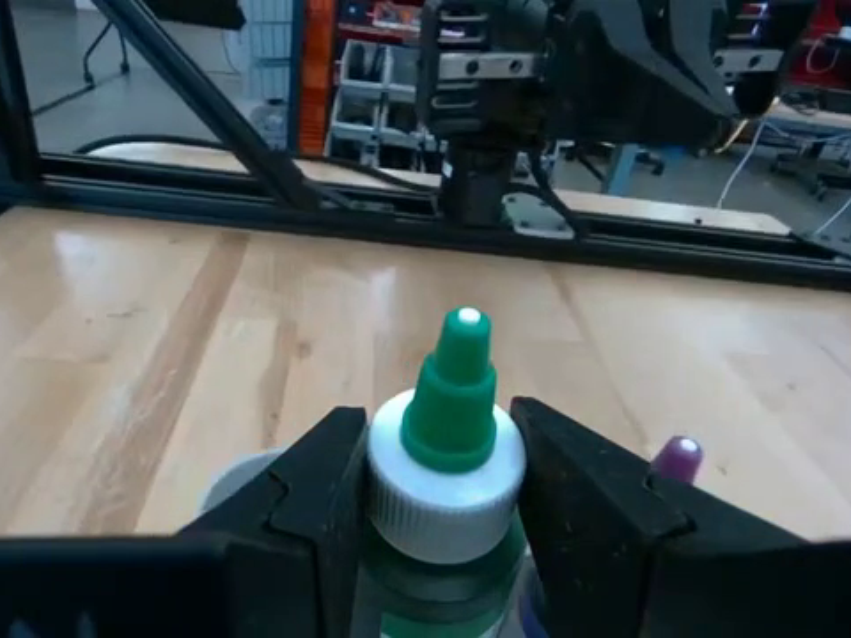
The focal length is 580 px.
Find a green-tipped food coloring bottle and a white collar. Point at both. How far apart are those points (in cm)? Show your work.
Green-tipped food coloring bottle: at (458, 399), depth ≈ 8.5 cm
White collar: at (435, 482), depth ≈ 8.7 cm
Difference across the image ≈ 1.3 cm
Depth difference = 8.7 - 8.5 = 0.2 cm
Straight-line distance = sqrt(difference across the image^2 + depth difference^2) = sqrt(1.3^2 + 0.2^2) = 1.3 cm
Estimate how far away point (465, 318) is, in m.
0.083
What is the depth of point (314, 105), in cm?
224.0
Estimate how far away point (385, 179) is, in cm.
57.1
